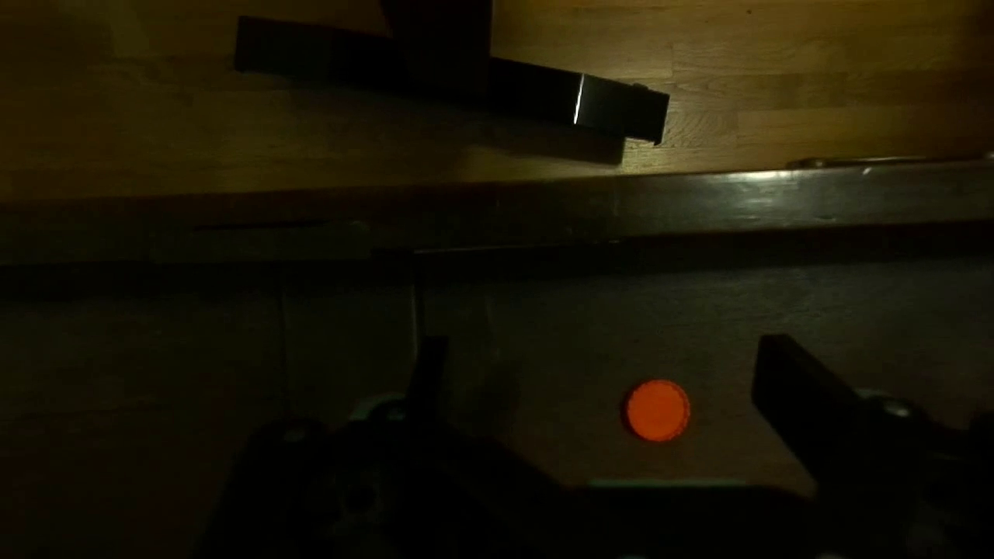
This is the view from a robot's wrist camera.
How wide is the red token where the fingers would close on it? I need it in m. About 0.036 m across.
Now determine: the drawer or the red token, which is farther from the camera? The red token is more distant.
